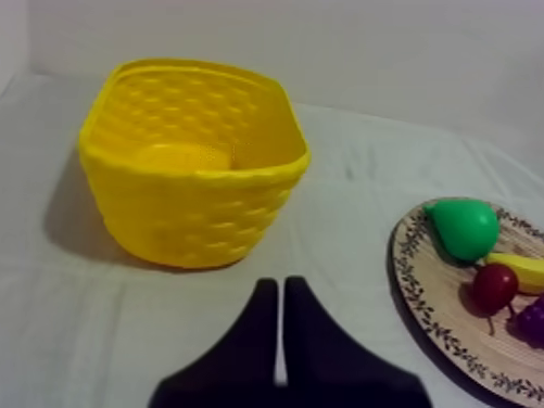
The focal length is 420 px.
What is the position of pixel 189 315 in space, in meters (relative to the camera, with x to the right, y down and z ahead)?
(-0.067, 0.091, 0.330)

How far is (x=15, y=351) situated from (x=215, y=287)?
18.0cm

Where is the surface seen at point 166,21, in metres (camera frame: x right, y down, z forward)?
(-0.164, -0.287, 0.599)

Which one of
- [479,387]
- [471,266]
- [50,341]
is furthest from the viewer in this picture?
[471,266]

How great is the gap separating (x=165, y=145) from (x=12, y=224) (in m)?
0.214

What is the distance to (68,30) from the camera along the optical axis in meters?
0.590

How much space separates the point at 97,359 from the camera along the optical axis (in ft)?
0.912

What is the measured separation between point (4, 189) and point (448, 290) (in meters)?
0.490

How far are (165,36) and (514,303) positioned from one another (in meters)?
0.615

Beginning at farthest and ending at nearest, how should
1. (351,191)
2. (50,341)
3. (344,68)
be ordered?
(344,68)
(351,191)
(50,341)

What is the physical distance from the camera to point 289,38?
2.067ft

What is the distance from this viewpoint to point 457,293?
40.5cm

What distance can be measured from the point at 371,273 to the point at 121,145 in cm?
30.5

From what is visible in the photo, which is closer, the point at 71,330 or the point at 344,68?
the point at 71,330

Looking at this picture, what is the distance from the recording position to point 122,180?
29.0 centimetres

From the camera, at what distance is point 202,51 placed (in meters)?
0.634

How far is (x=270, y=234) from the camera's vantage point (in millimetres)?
427

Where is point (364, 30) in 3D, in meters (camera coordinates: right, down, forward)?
(0.149, -0.280, 0.627)

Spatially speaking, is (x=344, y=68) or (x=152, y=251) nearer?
(x=152, y=251)

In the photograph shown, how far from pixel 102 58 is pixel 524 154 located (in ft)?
2.721

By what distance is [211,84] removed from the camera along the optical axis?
18.90 inches

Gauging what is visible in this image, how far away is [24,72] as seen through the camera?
0.601 metres

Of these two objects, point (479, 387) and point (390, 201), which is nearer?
point (479, 387)
